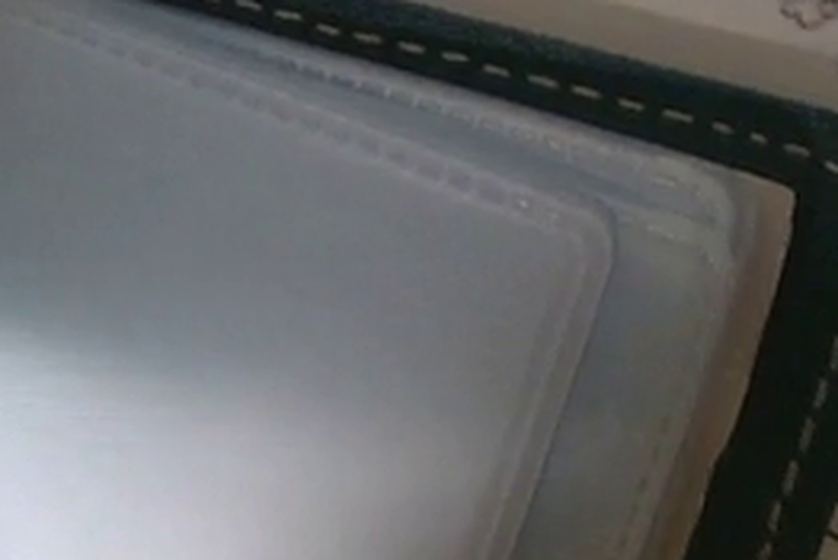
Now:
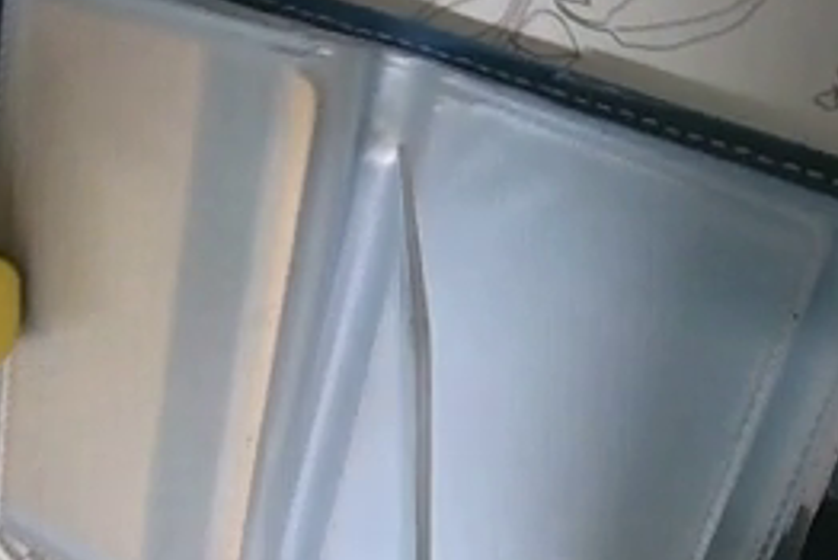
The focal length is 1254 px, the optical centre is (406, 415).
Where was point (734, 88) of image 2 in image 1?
out of view
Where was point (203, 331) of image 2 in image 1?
out of view
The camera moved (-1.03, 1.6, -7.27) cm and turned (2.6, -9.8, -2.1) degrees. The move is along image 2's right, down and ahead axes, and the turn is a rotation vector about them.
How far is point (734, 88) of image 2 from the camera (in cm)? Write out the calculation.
In image 1: out of view, so can't triangulate
Depth by eye ≈ 15.2 cm
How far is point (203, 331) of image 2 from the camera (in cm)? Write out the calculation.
In image 1: out of view, so can't triangulate
Depth by eye ≈ 18.4 cm
